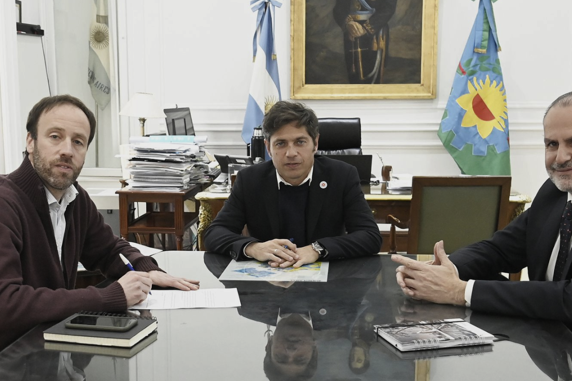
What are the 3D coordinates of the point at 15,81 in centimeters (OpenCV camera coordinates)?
(-174, -71, 415)

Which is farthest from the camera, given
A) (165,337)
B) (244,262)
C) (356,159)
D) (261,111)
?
(261,111)

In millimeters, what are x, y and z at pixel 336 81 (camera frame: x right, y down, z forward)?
(437, -950, 5486)

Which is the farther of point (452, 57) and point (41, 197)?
point (452, 57)

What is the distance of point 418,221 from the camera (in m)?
3.07

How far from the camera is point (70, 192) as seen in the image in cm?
198

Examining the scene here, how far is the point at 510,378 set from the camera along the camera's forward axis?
123cm

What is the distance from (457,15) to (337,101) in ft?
4.06

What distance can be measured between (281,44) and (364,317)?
4.26m

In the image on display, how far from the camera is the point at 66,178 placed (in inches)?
73.6

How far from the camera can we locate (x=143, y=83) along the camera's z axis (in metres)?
5.71

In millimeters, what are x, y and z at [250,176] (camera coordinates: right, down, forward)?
(-141, -57, 2548)

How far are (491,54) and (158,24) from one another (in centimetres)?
285

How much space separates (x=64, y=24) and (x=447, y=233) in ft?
13.7

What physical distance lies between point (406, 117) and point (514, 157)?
0.99 metres

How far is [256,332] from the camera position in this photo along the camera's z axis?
148cm

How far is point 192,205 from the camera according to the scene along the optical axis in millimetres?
4806

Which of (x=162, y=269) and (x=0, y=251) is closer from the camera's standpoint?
(x=0, y=251)

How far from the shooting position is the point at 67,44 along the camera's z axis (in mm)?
5756

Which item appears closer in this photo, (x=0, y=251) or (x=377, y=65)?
(x=0, y=251)

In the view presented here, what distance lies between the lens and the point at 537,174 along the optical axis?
17.7 ft

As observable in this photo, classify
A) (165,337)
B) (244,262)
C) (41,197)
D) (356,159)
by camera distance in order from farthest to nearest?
1. (356,159)
2. (244,262)
3. (41,197)
4. (165,337)

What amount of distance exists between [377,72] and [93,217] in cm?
375
